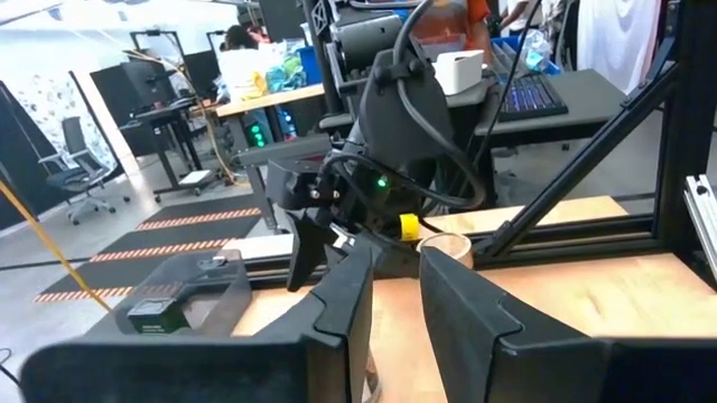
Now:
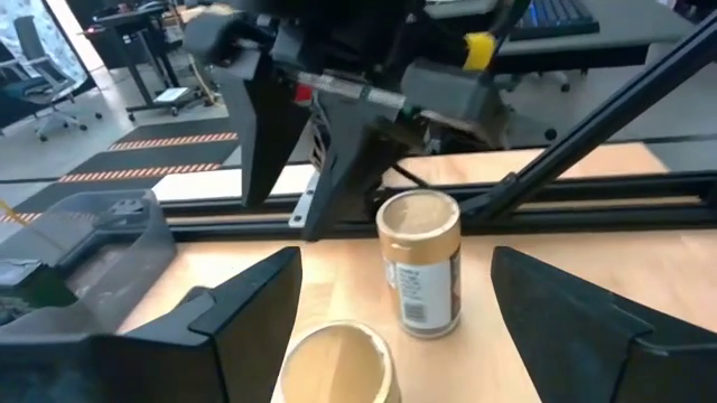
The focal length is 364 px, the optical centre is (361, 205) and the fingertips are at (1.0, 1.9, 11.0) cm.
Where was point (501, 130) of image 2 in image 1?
[500, 192]
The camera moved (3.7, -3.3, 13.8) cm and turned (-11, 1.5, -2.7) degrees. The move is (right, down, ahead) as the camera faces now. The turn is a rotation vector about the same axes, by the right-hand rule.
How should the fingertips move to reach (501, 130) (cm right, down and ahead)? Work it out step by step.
Same point in image 1: (500, 192)
Lens distortion: small
Corrected for the turn = (500, 192) rotated by (11, -1.5, 2.7) degrees = (494, 128)
Shift in x = 494 - 501 = -7 px, too small to triangulate
Depth: about 16.2 cm
Right of the camera = (x - centre x) * depth / focal length = (501 - 361) * 16.2 / 364 = 6.2 cm
Down from the camera = (y - centre y) * depth / focal length = (130 - 205) * 16.2 / 364 = -3.3 cm
From the fingertips = (right, down, depth) - fingertips = (6.2, -3.3, 16.2) - (1.0, 1.9, 11.0) = (5.2, -5.2, 5.2) cm
Between the fingers? no
